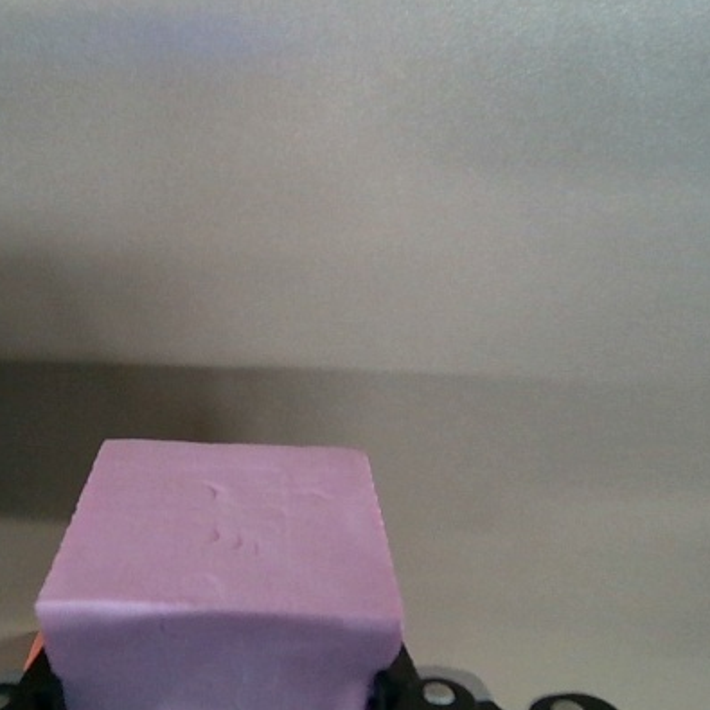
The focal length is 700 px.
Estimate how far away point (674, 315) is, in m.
0.213
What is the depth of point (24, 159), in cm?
19.2
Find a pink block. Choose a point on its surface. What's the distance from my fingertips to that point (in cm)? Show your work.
Where the fingertips would meet: pixel (230, 622), depth ~ 16.4 cm
Pink block: pixel (221, 613), depth ~ 11.4 cm
Ahead = object depth - fingertip depth = 11.4 - 16.4 = -5.0 cm
Right of the fingertips ~ 0.2 cm
Down from the fingertips ~ -2.0 cm
Total distance = sqrt(ahead**2 + right**2 + down**2) = sqrt((-5.0)**2 + 0.2**2 + (-2.0)**2) = 5.4 cm
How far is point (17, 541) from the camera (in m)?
0.257
